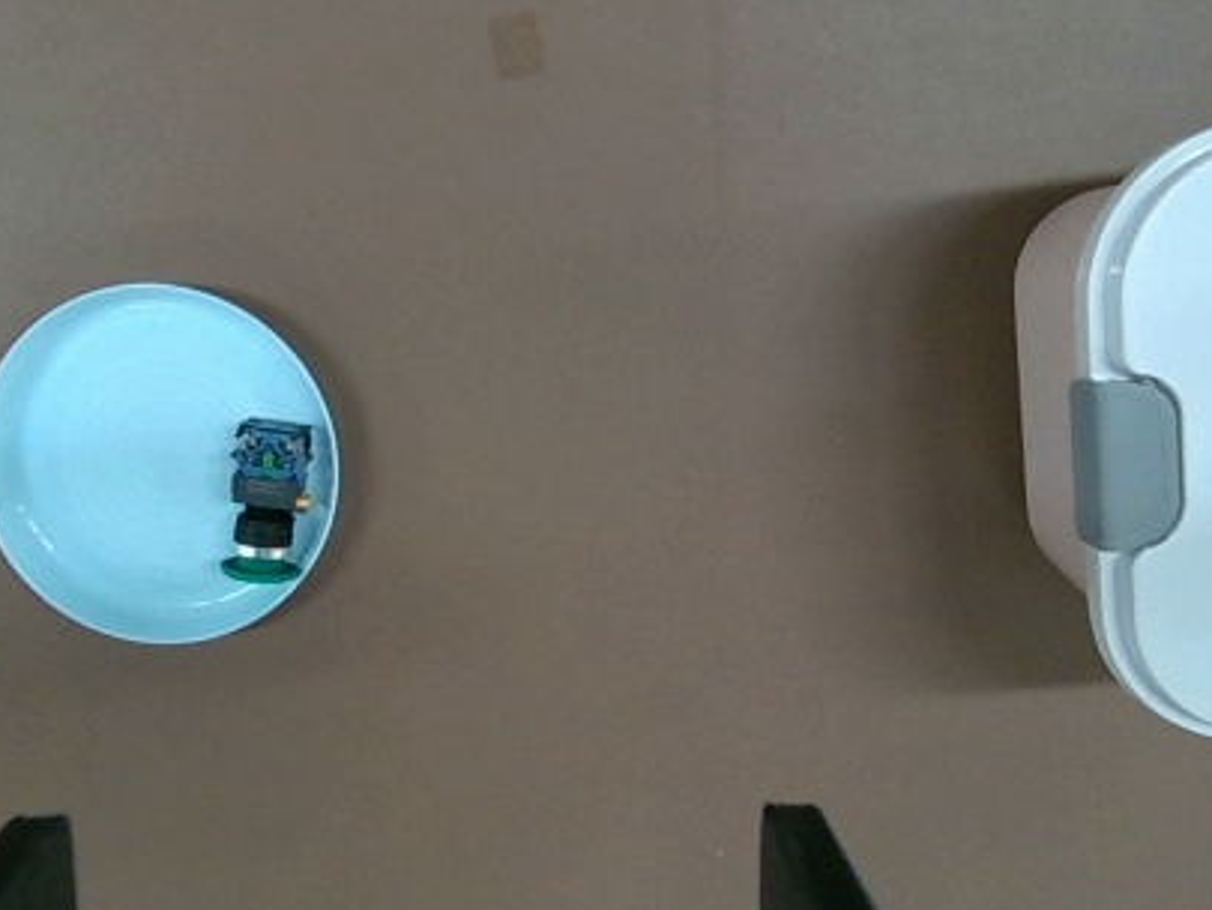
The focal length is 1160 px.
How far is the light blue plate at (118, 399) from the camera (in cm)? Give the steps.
Real size: about 18.3 cm
Opposite edges: (157, 285), (157, 642)
Size in the image = 642 - 285 = 357 px
Depth = focal length * real size / size in the image = 1160 * 18.3 / 357 = 59.5 cm
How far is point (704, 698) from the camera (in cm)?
60.9
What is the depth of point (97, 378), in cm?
59.2
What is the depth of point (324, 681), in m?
0.615
